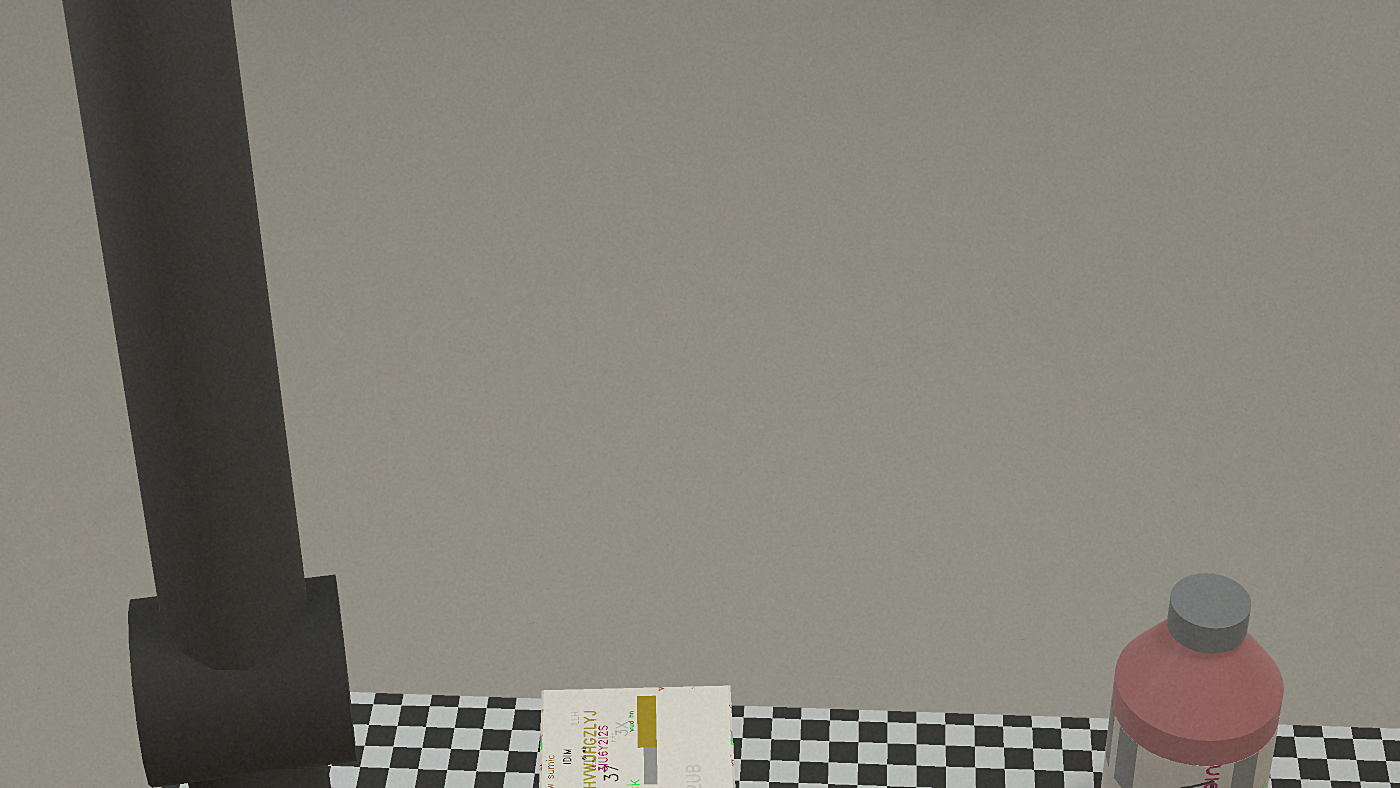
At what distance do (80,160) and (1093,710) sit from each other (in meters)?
1.166

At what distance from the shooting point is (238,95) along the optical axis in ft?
2.796

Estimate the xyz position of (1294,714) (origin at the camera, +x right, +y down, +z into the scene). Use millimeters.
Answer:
(448, 242, 2111)

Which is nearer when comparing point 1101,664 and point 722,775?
point 722,775

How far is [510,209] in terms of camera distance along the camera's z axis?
2631 mm

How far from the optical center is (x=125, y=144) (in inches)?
32.96

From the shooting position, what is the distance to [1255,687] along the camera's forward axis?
105.2cm

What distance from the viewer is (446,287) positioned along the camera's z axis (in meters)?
2.537

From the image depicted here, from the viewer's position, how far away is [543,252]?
2.577 m

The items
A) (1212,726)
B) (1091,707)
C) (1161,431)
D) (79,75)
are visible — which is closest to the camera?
(79,75)

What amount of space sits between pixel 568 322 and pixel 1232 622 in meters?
1.500

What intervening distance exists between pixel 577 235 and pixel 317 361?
0.289m

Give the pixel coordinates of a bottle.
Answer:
[1195,696]

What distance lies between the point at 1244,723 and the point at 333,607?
0.348m

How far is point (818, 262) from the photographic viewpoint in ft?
8.404

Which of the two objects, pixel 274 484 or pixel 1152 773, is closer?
pixel 274 484

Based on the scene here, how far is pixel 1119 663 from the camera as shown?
1077 millimetres

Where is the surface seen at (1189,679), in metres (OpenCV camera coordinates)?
(0.183, 0.107, 1.047)
